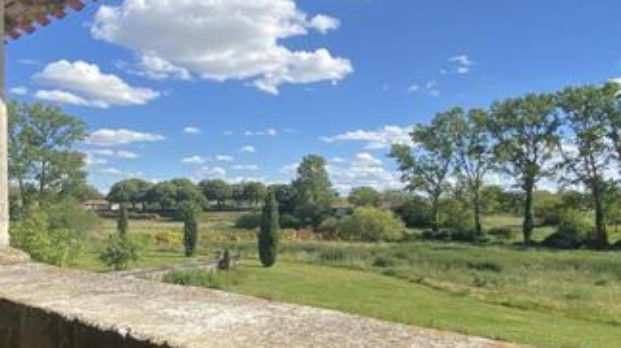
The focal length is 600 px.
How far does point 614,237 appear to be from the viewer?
163ft

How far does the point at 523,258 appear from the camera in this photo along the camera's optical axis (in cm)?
4390

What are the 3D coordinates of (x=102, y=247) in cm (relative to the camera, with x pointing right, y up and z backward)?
(-1271, -449, -3486)

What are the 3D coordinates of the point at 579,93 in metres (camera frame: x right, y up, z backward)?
(21.03, 6.18, -51.56)

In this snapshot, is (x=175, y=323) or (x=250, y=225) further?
(x=250, y=225)

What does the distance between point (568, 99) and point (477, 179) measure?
10.1 meters

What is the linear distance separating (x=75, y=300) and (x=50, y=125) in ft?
146

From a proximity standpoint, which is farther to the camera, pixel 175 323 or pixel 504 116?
pixel 504 116

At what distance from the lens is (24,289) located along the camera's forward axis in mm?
2162

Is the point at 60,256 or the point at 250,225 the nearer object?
the point at 60,256

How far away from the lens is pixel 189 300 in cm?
195

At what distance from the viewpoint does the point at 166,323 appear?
1585 mm

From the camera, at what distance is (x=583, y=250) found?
47.5 metres

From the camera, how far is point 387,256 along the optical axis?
44.8m

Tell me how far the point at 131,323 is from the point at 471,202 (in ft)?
191

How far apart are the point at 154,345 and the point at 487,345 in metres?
0.79

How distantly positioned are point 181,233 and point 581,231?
105ft

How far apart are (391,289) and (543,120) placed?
27568 millimetres

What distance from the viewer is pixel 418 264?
141ft

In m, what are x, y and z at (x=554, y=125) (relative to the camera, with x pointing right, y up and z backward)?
(19.84, 3.73, -53.21)

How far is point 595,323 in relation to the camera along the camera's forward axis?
27209mm

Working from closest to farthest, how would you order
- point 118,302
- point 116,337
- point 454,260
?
1. point 116,337
2. point 118,302
3. point 454,260

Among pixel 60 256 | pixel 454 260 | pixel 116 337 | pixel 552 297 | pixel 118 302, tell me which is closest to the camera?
pixel 116 337
